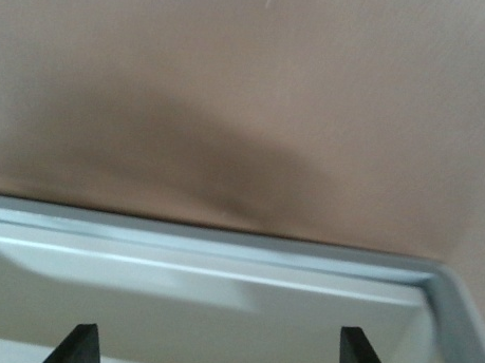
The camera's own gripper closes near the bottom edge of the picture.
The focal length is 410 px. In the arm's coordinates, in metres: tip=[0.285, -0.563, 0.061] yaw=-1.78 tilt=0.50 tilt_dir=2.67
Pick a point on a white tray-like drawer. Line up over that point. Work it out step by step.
White tray-like drawer: pixel (221, 248)
Where the gripper would land: (236, 269)
Gap right in the image ≈ -0.010 m
Gap up in the image ≈ 0.004 m
Image right, in the arm's axes = (cos(yaw), sin(yaw)) = (cos(-1.78), sin(-1.78)) = (-0.208, -0.978)
Image up, in the arm's axes = (-sin(yaw), cos(yaw)) = (0.978, -0.208)
Move = gap right * image right + gap up * image up = -0.010 * (-0.208, -0.978) + 0.004 * (0.978, -0.208) = (0.006, 0.009) m
Target = tip + move = (0.285, -0.563) + (0.006, 0.009) = (0.291, -0.554) m
Distance to move = sqrt(0.006^2 + 0.009^2) = 0.011 m
Lined up already (within 0.02 m)? 0.011 < 0.02, so yes
